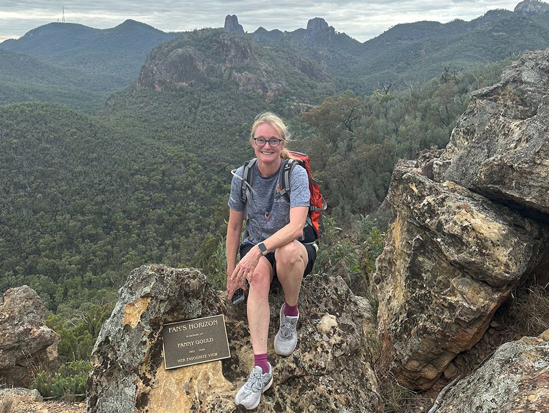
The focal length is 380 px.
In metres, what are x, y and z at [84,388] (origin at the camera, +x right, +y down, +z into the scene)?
(-2.46, 2.36, 4.92)

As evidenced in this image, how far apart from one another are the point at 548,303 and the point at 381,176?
53.1 ft

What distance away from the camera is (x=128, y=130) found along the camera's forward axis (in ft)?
169

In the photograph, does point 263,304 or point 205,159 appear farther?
point 205,159

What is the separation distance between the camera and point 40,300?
21.1ft

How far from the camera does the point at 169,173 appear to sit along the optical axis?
40.3m

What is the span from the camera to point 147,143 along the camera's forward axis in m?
48.0

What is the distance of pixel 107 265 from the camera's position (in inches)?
1029

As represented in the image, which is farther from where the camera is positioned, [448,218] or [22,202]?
[22,202]

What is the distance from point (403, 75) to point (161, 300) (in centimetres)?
8071

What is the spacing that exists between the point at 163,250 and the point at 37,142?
23.4 m

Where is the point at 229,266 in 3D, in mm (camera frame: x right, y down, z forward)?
(-397, 532, 3340)

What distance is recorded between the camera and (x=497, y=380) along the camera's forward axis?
256cm

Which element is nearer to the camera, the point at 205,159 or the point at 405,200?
the point at 405,200

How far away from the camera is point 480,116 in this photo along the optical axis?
5.00 meters

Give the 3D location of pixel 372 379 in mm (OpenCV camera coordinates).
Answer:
(846, 1496, 3293)

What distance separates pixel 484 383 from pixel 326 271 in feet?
20.1

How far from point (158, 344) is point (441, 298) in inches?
97.8

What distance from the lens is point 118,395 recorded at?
276 centimetres

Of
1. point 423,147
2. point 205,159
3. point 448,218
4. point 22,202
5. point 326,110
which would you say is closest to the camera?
point 448,218

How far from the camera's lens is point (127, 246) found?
2794cm

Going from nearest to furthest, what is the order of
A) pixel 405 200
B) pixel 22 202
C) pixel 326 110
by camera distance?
pixel 405 200 < pixel 326 110 < pixel 22 202

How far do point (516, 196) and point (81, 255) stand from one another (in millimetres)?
27946
